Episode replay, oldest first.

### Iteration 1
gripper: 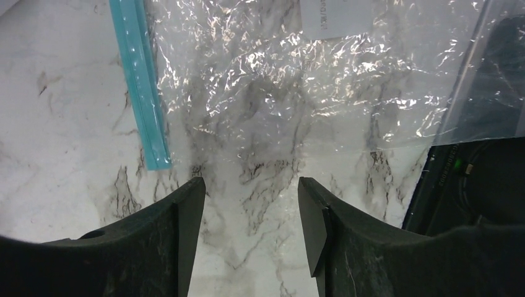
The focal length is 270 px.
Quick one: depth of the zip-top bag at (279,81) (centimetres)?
16.9 cm
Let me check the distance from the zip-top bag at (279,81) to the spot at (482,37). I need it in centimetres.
13.6 cm
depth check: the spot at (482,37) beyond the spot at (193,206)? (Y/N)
Y

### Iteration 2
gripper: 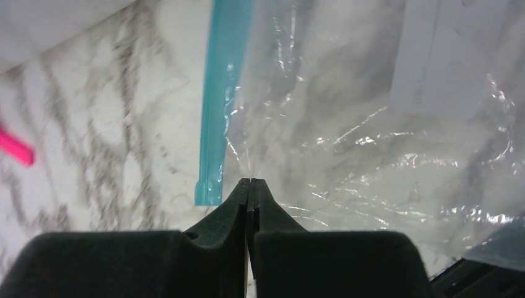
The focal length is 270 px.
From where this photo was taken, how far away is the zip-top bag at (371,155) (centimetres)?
20.0 cm

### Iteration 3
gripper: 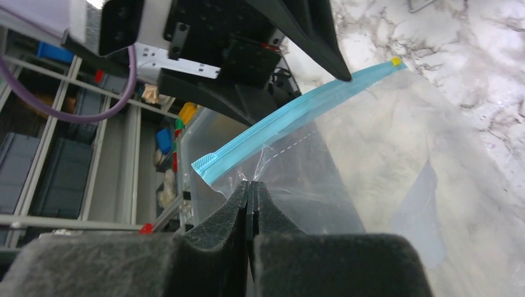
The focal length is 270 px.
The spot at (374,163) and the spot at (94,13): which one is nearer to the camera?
the spot at (94,13)
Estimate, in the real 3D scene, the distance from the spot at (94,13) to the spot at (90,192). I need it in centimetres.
204.6 cm

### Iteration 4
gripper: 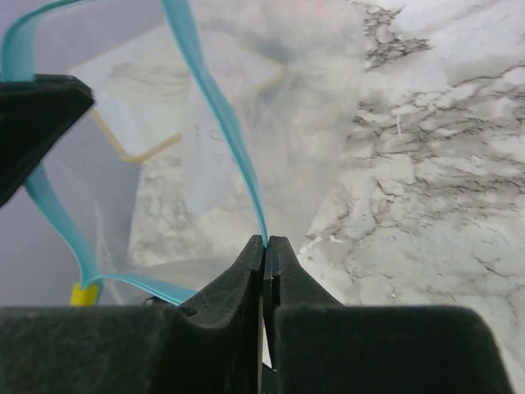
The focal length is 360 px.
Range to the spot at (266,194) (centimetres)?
45.9 cm
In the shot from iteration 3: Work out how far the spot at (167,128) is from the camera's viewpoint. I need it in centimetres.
286.5 cm
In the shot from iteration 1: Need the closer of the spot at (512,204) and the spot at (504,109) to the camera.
the spot at (512,204)
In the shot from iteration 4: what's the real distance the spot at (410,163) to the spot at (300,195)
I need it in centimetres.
13.6 cm
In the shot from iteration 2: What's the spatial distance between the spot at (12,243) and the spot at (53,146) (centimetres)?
26.5 cm
